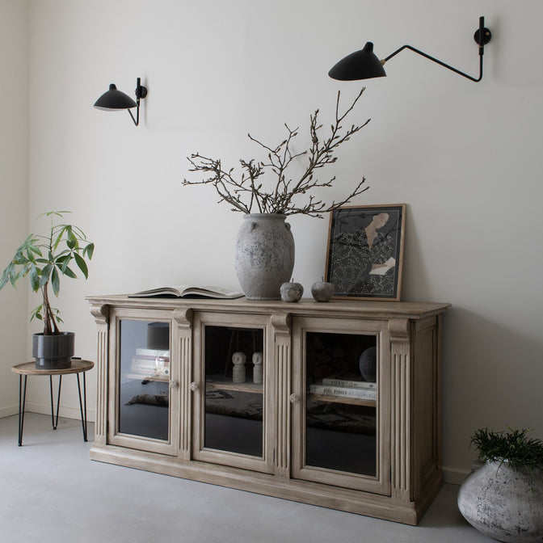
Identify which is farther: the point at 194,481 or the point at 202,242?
the point at 202,242

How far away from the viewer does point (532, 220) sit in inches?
83.3

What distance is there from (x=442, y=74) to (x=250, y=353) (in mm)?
1454

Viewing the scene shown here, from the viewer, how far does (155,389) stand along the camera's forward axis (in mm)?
2400

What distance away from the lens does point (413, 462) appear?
6.20ft

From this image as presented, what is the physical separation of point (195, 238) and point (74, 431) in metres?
1.29

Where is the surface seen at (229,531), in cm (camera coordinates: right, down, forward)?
(-14, 89, 181)

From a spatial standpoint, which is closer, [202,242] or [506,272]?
[506,272]

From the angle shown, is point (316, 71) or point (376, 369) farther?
point (316, 71)

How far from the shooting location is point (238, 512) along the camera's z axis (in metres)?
1.95

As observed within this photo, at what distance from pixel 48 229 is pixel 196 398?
1.75 m

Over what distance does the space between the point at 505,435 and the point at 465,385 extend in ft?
0.79

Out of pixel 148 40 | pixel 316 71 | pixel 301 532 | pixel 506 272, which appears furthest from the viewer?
pixel 148 40

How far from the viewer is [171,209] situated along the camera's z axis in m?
2.93

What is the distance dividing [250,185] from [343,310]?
3.35ft

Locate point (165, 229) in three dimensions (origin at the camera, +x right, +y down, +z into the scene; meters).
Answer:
(-0.59, -0.24, 2.95)

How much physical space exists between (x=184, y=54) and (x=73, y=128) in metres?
0.89

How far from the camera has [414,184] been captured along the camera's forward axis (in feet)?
7.65

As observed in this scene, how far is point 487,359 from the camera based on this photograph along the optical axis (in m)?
2.20

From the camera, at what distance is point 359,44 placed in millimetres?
2443

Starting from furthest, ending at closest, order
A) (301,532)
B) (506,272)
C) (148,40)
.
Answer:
(148,40) → (506,272) → (301,532)

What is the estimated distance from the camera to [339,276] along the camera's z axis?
2418 mm

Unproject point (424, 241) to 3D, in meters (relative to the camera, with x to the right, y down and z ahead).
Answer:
(0.68, -0.13, 2.32)
